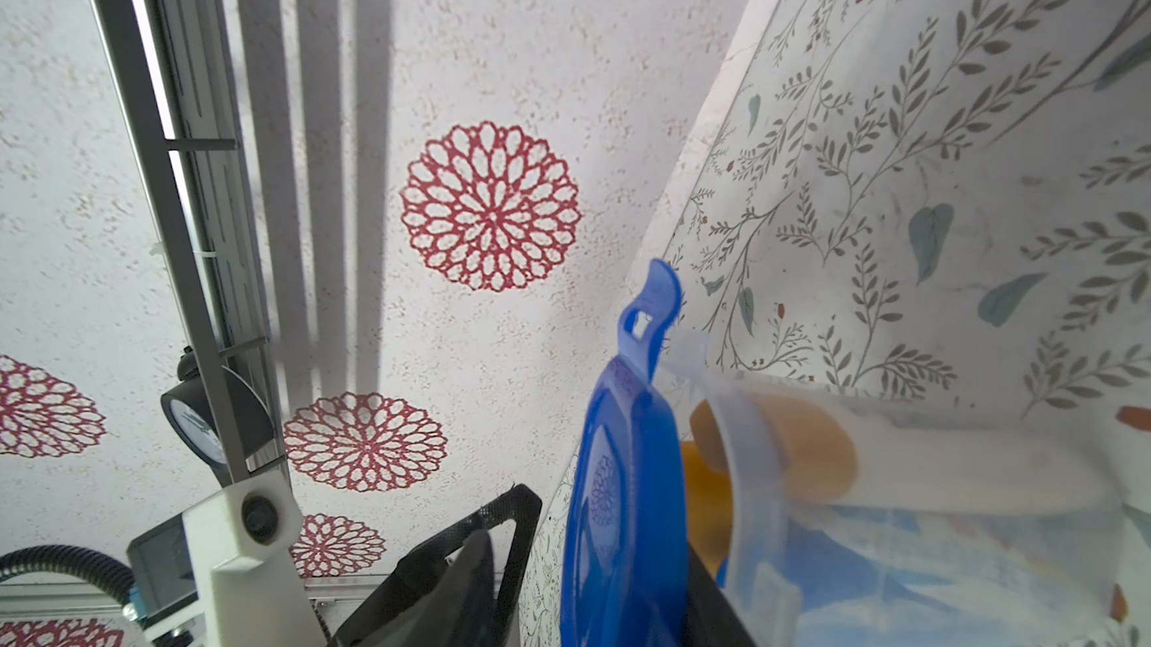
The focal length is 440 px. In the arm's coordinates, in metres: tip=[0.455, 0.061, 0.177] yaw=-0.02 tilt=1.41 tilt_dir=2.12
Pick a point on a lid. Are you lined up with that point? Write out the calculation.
Lid: pixel (623, 599)
Spot straight below the gripper: (1071, 571)
Gap right in the picture ≈ 0.024 m (measured in the arm's xy plane; from this camera angle, the point appears left of the landing spot)
Gap up in the picture ≈ -0.007 m
Picture right, in the arm's axes = (cos(yaw), sin(yaw)) = (cos(-0.02), sin(-0.02)) = (1.000, -0.020)
Picture up, in the arm's axes = (-sin(yaw), cos(yaw)) = (0.020, 1.000)
Move = gap right × picture right + gap up × picture up = 0.024 × (1.000, -0.020) + (-0.007) × (0.020, 1.000) = (0.024, -0.007) m
Goal = tip + move = (0.455, 0.061) + (0.024, -0.007) = (0.479, 0.054) m
Length of the move = √(0.024² + (-0.007)²) = 0.025 m
Lined up (within 0.02 m)? 0.025 ≥ 0.02, so no
